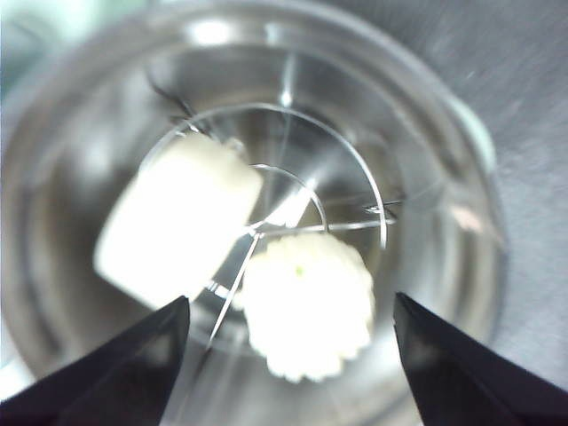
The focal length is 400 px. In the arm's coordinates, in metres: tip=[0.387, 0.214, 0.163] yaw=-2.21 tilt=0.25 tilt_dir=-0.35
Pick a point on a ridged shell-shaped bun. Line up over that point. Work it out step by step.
Ridged shell-shaped bun: pixel (308, 303)
Spot straight below the gripper: (297, 287)
Gap right in the picture ≈ 0.003 m
Gap up in the picture ≈ -0.006 m
Picture right, in the arm's axes = (cos(yaw), sin(yaw)) = (cos(-2.21), sin(-2.21)) = (-0.597, -0.803)
Picture up, in the arm's axes = (-sin(yaw), cos(yaw)) = (0.803, -0.597)
Move = gap right · picture right + gap up · picture up = 0.003 · (-0.597, -0.803) + (-0.006) · (0.803, -0.597) = (-0.007, 0.001) m
Target = tip + move = (0.387, 0.214) + (-0.007, 0.001) = (0.380, 0.215) m
Length of the move = √((-0.007)² + 0.001²) = 0.007 m
Already lined up (within 0.02 m)? 0.007 < 0.02, so yes
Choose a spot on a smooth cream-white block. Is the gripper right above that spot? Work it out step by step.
Smooth cream-white block: pixel (177, 217)
Spot straight below the gripper: (297, 287)
Gap right in the picture ≈ -0.039 m
Gap up in the picture ≈ 0.026 m
Picture right, in the arm's axes = (cos(yaw), sin(yaw)) = (cos(-2.21), sin(-2.21)) = (-0.597, -0.803)
Picture up, in the arm's axes = (-sin(yaw), cos(yaw)) = (0.803, -0.597)
Move = gap right · picture right + gap up · picture up = -0.039 · (-0.597, -0.803) + 0.026 · (0.803, -0.597) = (0.044, 0.016) m
Target = tip + move = (0.387, 0.214) + (0.044, 0.016) = (0.431, 0.230) m
Length of the move = √(0.044² + 0.016²) = 0.047 m
Lined up (within 0.02 m)? 0.047 ≥ 0.02, so no
